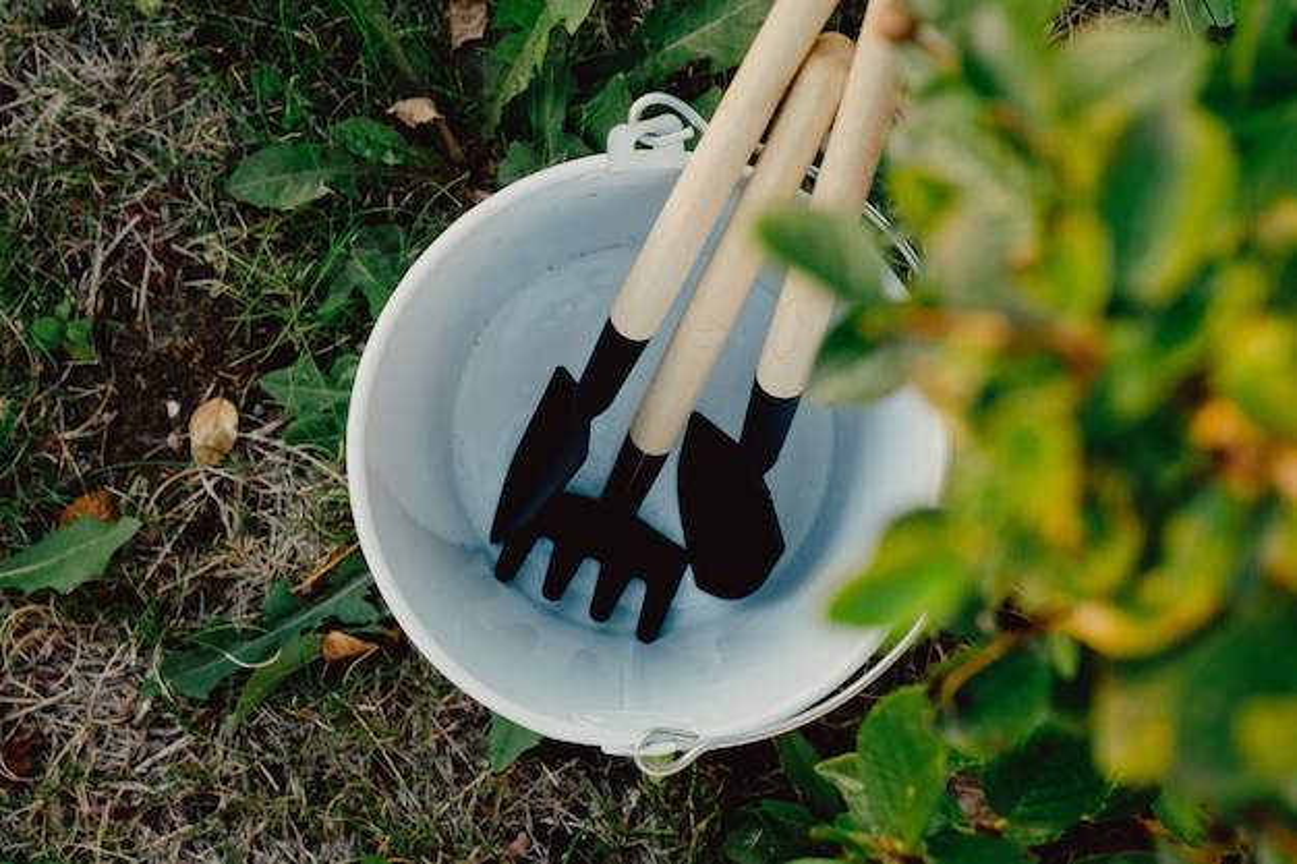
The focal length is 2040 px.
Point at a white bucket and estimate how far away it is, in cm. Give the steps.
Location: (479, 419)
Endpoints: (423, 257), (796, 724)
Span in the image = sqrt((796 - 423)^2 + (724 - 257)^2) = 598 px
Physical span: about 22.9 cm
Depth = focal length * physical span / span in the image = 2040 * 22.9 / 598 = 78.1 cm
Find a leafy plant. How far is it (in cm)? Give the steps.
Location: (270, 639)
Endpoints: (150, 693), (371, 587)
Span in the image = sqrt((371 - 150)^2 + (693 - 587)^2) = 245 px
Physical span: about 10.6 cm
Depth = focal length * physical span / span in the image = 2040 * 10.6 / 245 = 88.3 cm
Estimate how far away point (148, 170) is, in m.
0.908
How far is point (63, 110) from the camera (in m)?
0.907
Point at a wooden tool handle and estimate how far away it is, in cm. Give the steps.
Location: (742, 245)
Endpoints: (647, 452), (842, 38)
Span in the image = sqrt((842 - 647)^2 + (452 - 38)^2) = 458 px
Physical span: about 15.9 cm
Depth = focal length * physical span / span in the image = 2040 * 15.9 / 458 = 70.8 cm
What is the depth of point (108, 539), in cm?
87.8
